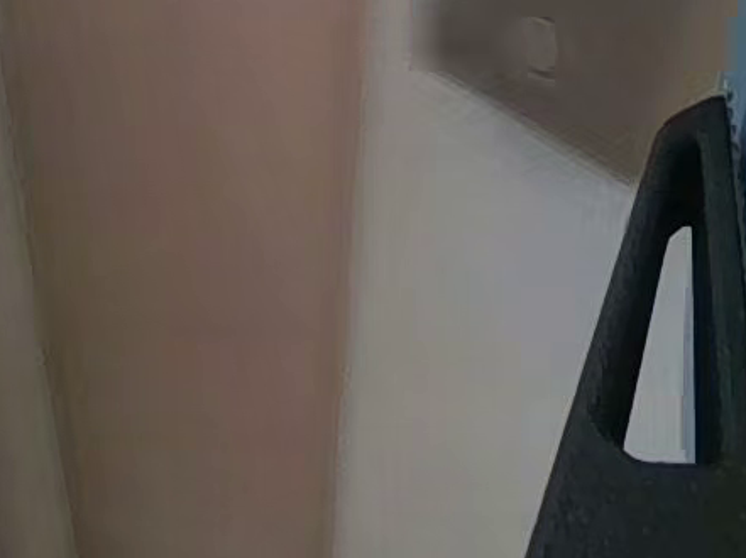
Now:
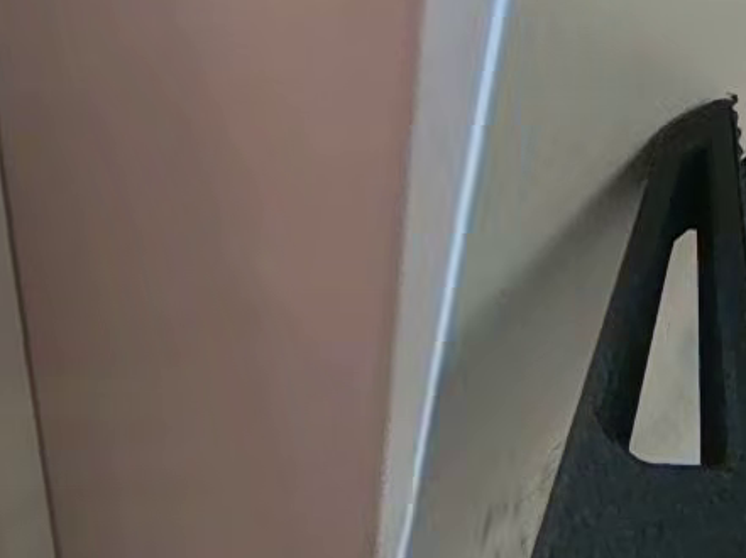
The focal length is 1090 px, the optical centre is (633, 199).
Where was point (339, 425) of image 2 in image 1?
[314, 274]
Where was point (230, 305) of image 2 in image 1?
[217, 154]
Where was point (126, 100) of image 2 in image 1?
out of view
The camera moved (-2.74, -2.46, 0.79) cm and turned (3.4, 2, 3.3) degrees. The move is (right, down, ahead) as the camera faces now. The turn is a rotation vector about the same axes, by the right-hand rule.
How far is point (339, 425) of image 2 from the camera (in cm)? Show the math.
Same point in image 1: (314, 274)
Lens distortion: small
Without the rotation = (314, 274) rotated by (-3.4, -2, -3.3) degrees = (277, 360)
Shift in y = 360 - 425 = -65 px
Pixels from centre = 360 - 199 = 161 px
Depth = (focal length × move down - pixels from centre × move ahead) / shift = (1090 × (-2.46) - 161 × 0.79) / (-65) = (-2681.4 - 127.19) / (-65) = -2808.59 / (-65) = 43.2 cm
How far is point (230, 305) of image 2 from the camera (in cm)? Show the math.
Same point in image 1: (217, 154)
Lens distortion: small
Without the rotation = (217, 154) rotated by (-3.4, -2, -3.3) degrees = (173, 244)
Shift in y = 244 - 305 = -61 px
Pixels from centre = 244 - 199 = 45 px
Depth = (focal length × move down - pixels from centre × move ahead) / shift = (1090 × (-2.46) - 45 × 0.79) / (-61) = (-2681.4 - 35.55) / (-61) = -2716.95 / (-61) = 44.5 cm
